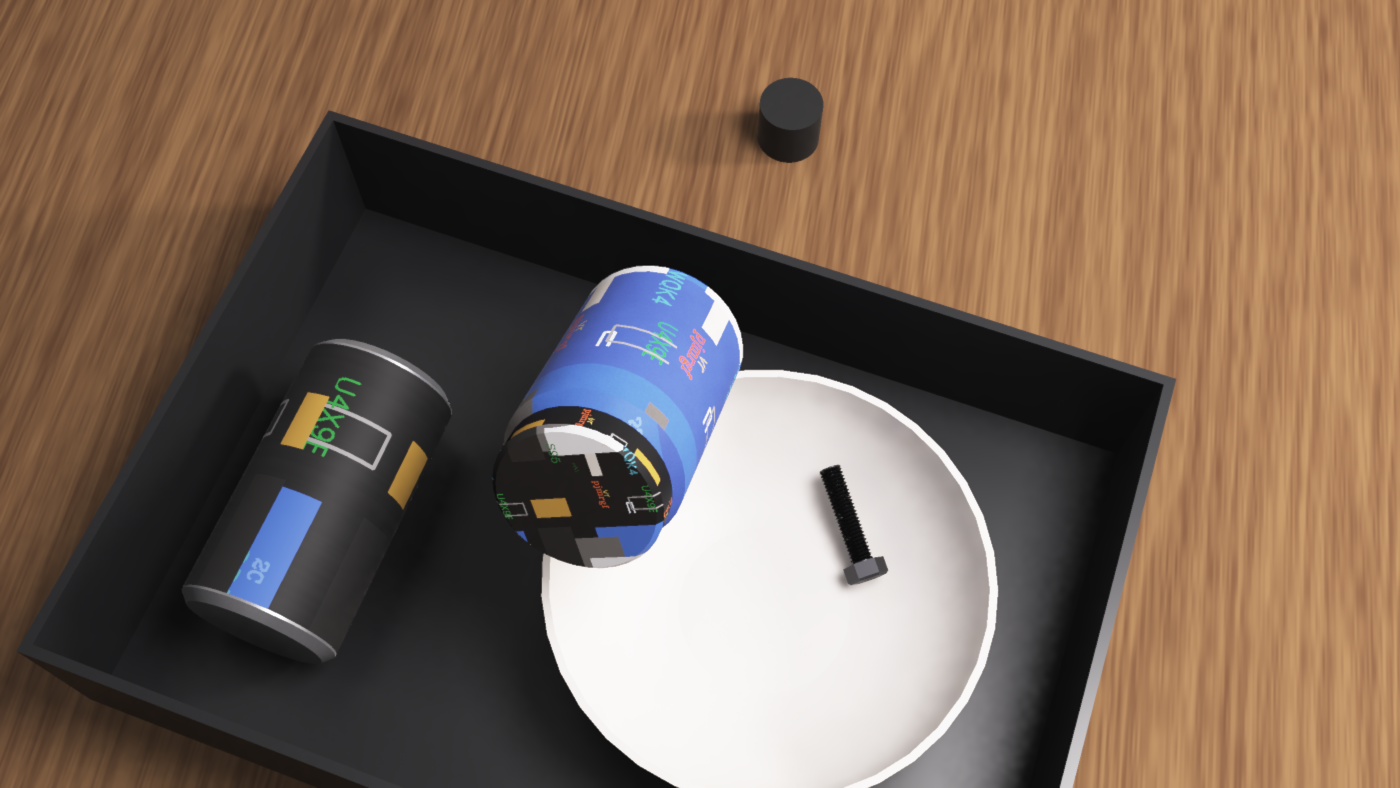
Does the bolt at (851, 530) or the jar at (618, 418) sit farther from the camera?
bolt
What depth does the camera see the cap at (790, 120) at in centimetres? Number only.
70.9
Which is farther away in this picture, pixel (293, 362) or pixel (239, 601)?
pixel (293, 362)
What depth does the camera see pixel (427, 453) at in centimetres? Number only.
62.3
Please report the distance between the lens and the can at (320, 501). (in centimetres) Number only.
58.3
How far does pixel (248, 785) lie from the point of view of this shot in centimetres? Number only.
60.1
Judging from the image, how far is the can at (320, 501) from the jar at (618, 418) in centimetres? Number only.
15.0
What is the Euclidean distance between the bolt at (851, 530) and the cap at (790, 120) in centimetres? Number only.
20.8
